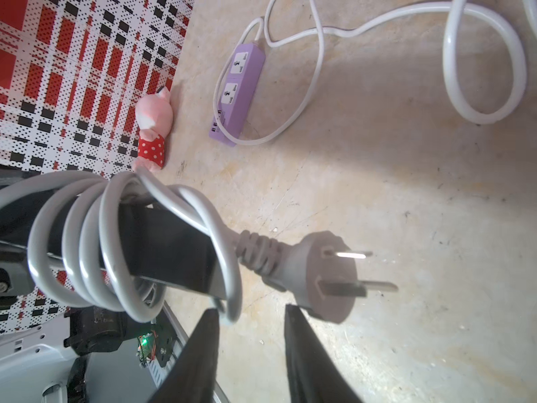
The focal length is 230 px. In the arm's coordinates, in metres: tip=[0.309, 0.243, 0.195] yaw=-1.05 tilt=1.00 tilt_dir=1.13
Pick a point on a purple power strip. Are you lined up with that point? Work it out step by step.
Purple power strip: at (245, 68)
Going straight down, the gripper lands at: (374, 297)
Error right in the picture ~ -0.136 m
Error up in the picture ~ 0.326 m
Picture right, in the arm's axes = (cos(yaw), sin(yaw)) = (cos(-1.05), sin(-1.05)) = (0.498, -0.867)
Picture up, in the arm's axes = (-sin(yaw), cos(yaw)) = (0.867, 0.498)
Move = error right * picture right + error up * picture up = -0.136 * (0.498, -0.867) + 0.326 * (0.867, 0.498) = (0.215, 0.280) m
New position = tip + move = (0.309, 0.243) + (0.215, 0.280) = (0.524, 0.523) m
Distance to move = sqrt(0.215**2 + 0.280**2) = 0.353 m
Lined up (within 0.02 m)? 0.353 >= 0.02, so no
